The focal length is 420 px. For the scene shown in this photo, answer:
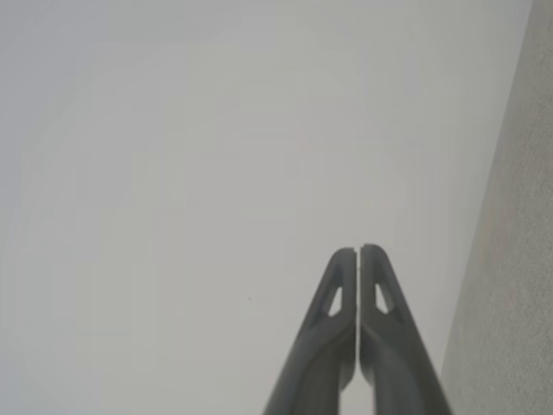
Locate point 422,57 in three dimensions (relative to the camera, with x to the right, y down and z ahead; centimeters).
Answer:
(17.5, -18.1, 48.5)

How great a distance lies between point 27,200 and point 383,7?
1.703 feet

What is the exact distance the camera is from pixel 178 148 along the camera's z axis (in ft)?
1.856

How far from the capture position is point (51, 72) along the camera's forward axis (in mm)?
529

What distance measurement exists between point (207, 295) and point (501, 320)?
1.447 ft

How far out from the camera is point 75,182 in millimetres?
598

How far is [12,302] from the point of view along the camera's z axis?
69.6 cm

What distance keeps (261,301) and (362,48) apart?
0.395 metres

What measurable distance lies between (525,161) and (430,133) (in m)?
0.225

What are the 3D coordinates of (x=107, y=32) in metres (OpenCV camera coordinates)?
(-0.187, -0.197, 0.502)

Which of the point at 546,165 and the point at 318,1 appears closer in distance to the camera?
the point at 546,165

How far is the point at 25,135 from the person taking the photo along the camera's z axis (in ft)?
1.871

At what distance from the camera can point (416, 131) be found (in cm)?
51.9

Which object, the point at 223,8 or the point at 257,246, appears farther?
the point at 257,246

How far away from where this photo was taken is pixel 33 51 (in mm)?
518

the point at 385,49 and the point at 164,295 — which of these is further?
the point at 164,295

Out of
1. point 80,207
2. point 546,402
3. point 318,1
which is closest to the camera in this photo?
point 546,402

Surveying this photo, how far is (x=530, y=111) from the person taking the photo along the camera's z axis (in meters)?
0.299

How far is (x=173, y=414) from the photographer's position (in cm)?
78.5

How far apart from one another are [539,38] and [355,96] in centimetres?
23.9

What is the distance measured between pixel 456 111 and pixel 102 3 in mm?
428

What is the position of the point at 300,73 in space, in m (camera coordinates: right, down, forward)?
(0.028, -0.159, 0.500)

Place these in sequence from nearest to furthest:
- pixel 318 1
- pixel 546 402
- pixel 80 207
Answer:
pixel 546 402 → pixel 318 1 → pixel 80 207
